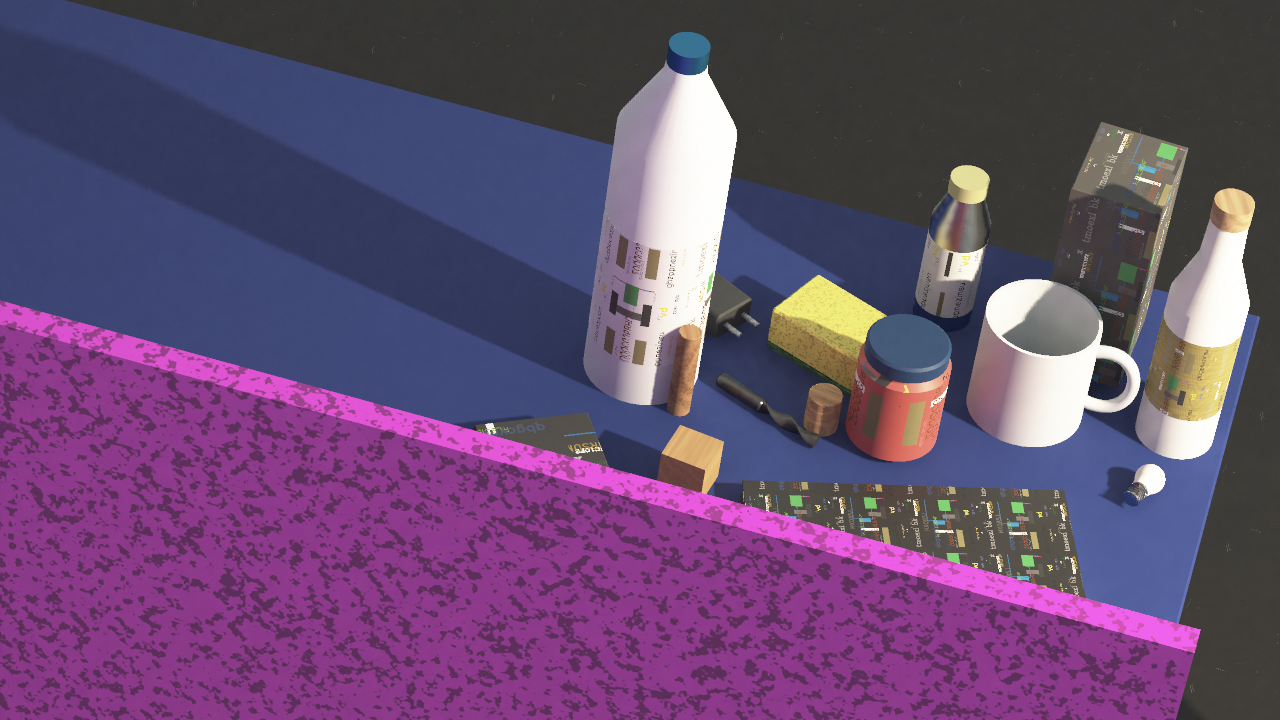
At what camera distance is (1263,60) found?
4917 mm

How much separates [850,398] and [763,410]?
0.223 ft

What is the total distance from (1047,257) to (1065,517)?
52.44 inches

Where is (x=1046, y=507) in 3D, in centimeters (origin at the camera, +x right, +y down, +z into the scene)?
(30.1, 10.9, 332.5)

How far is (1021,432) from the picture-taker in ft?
11.100

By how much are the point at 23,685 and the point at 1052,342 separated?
36.38 inches

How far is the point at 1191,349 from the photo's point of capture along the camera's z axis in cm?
332.9

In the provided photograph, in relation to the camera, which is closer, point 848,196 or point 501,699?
point 501,699

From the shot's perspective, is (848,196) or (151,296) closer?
(151,296)

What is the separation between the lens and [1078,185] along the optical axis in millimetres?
3349

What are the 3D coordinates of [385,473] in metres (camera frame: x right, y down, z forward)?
(-0.151, 0.068, 2.674)

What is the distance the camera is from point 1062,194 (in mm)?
4707

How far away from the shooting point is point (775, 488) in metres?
3.308

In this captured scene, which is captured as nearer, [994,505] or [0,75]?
[994,505]

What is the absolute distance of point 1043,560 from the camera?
3.283 metres

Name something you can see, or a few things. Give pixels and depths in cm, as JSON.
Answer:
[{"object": "bottle", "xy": [1199, 337], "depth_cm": 331.9}, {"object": "box", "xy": [1118, 232], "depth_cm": 335.8}]

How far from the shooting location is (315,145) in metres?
3.560

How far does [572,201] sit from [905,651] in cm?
96.4
